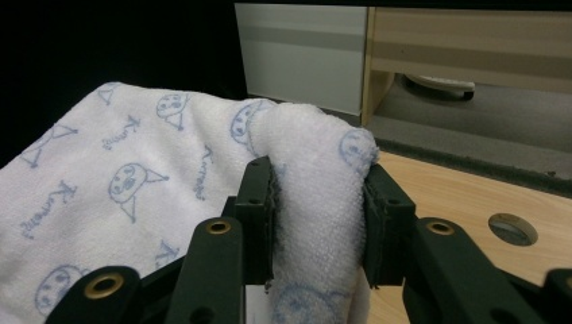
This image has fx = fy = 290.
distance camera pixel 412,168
17.7 inches

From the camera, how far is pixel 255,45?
60.0 inches

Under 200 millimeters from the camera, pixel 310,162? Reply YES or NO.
YES

